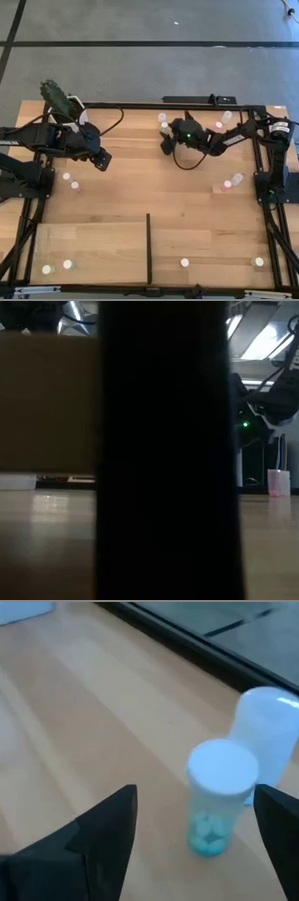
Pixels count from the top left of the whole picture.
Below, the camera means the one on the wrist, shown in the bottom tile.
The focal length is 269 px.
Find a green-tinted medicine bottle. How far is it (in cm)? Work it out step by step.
Pixel: (212, 805)
Edge pixels: (189, 797), (247, 797)
Size in the image = 247 − 189 = 58 px
True size ≈ 2.3 cm
Distance = focal length × true size ÷ size in the image = 269 × 2.3 ÷ 58 = 10.7 cm
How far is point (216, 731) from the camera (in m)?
0.200
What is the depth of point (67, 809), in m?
0.154
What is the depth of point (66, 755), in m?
0.181
